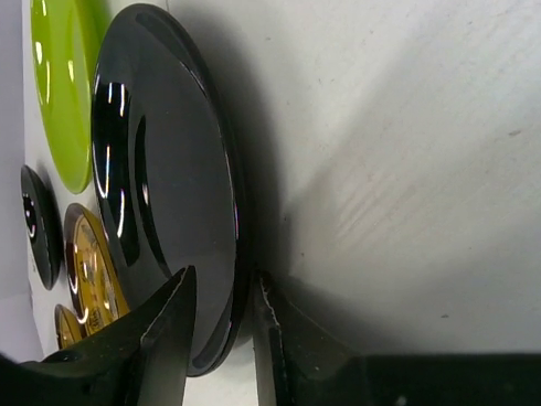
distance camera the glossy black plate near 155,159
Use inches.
7.7 in
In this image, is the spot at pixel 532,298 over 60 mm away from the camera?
Yes
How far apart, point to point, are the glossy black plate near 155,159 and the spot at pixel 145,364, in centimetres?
13.6 cm
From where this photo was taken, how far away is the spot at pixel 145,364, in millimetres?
72 mm
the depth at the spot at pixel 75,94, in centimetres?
29.5 cm
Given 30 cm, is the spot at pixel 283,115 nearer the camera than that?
Yes
